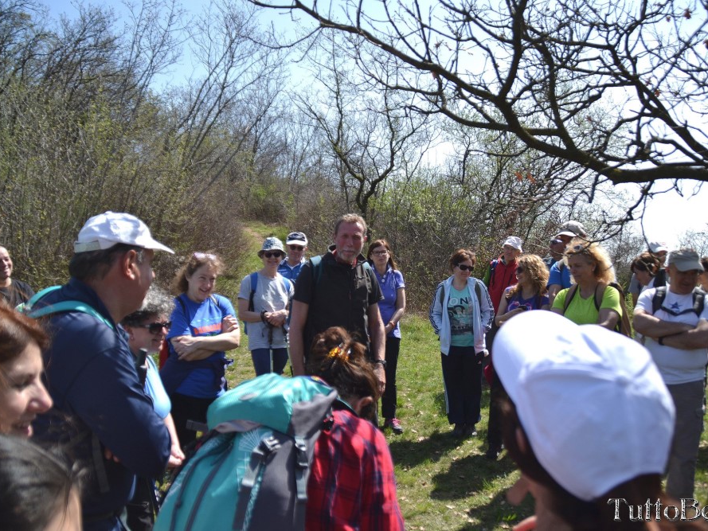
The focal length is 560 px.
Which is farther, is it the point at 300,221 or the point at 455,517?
the point at 300,221

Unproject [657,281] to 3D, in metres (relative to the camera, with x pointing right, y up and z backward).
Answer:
(3.29, -0.17, -5.98)

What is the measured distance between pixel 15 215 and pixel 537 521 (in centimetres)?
1068

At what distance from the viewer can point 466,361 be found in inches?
237

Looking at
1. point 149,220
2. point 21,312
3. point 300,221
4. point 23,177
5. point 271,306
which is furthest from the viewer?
point 300,221

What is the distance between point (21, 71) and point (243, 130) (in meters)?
6.70

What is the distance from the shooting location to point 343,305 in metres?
4.09

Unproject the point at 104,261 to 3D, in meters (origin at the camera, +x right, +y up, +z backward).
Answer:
(-0.88, 0.01, -1.98)

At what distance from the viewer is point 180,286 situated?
4522 mm

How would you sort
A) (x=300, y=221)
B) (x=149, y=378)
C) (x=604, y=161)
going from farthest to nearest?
(x=300, y=221)
(x=604, y=161)
(x=149, y=378)

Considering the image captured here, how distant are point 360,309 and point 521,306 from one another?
7.42ft

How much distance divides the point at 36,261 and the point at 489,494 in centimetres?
861

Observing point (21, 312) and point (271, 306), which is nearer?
point (21, 312)

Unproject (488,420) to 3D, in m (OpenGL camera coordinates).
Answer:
(1.50, -1.73, -6.19)

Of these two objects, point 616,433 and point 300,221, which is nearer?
point 616,433

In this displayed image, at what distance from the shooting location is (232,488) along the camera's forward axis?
5.59 ft

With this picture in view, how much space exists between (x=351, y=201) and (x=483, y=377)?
446 inches

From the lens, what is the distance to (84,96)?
44.3 ft

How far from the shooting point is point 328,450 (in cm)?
199

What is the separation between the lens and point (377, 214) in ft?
58.3

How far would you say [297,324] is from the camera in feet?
13.3

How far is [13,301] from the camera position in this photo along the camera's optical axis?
5493 millimetres

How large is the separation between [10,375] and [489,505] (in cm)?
420
